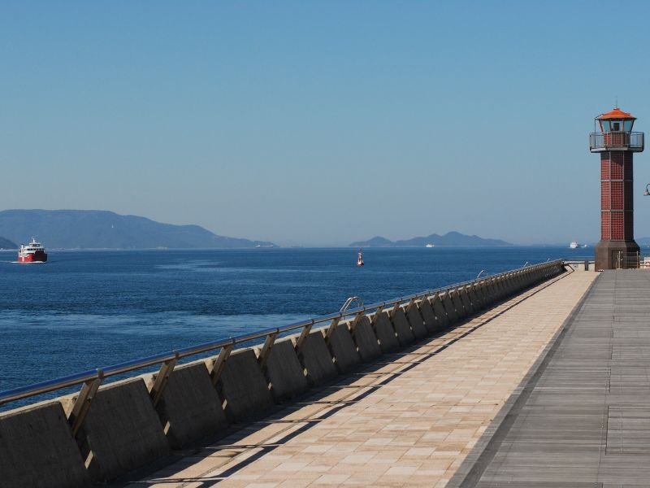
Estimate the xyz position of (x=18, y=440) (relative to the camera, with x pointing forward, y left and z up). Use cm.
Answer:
(871, 262, -168)

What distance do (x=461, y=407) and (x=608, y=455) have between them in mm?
4250

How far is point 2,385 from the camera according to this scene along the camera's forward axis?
37344mm

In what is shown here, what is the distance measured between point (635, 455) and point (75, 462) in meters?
5.59

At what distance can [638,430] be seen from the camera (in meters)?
12.0

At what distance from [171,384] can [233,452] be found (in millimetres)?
1119

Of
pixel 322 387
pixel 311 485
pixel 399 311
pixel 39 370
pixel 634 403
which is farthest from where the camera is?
pixel 39 370

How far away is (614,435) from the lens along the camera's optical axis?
38.2ft

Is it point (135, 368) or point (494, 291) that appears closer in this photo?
point (135, 368)

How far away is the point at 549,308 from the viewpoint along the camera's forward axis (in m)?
38.1

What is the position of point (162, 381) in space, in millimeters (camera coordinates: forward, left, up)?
(11508, 1841, -1557)

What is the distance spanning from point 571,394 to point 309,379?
4381 millimetres

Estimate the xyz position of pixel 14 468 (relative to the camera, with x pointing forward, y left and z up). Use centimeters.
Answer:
(854, 261, -188)

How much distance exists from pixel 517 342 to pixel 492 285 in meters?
18.8

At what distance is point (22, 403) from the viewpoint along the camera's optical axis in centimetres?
3197

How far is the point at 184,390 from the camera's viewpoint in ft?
39.9

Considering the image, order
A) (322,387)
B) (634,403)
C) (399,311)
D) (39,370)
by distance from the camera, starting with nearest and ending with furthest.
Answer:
(634,403), (322,387), (399,311), (39,370)

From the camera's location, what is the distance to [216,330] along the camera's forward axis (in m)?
59.2

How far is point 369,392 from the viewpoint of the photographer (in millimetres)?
16422

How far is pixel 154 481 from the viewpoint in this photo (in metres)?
9.91

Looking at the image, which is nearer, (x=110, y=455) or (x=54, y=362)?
(x=110, y=455)

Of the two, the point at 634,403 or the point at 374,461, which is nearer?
the point at 374,461

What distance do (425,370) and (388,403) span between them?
461 cm
